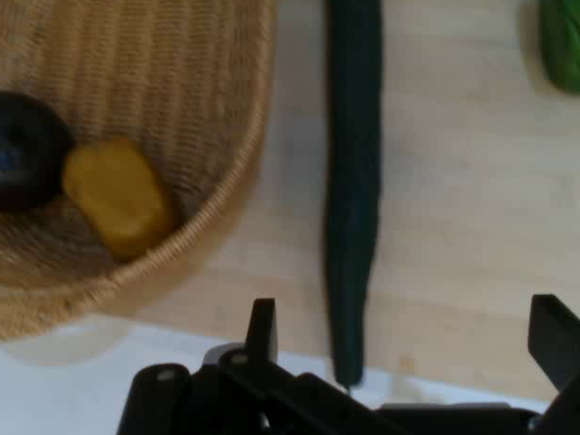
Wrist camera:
Let me know the depth of the point at <52, 213>. Use a full sentence. -> The camera is separated from the point at <52, 213> by 40.8 cm.
Tell me how far into the scene the wicker basket @ <180, 104> sits, measured from the camera. Use a full sentence. -> The distance between the camera and the wicker basket @ <180, 104> comes out to 41.9 cm.
Locate the dark round fruit and estimate the distance from the camera (cm). -> <21, 150>, 36.3 cm
how far the point at <349, 23> from the point at <121, 158>
Use a full sentence. -> From the point at <349, 23> to the point at <121, 158> it is 18.0 cm.
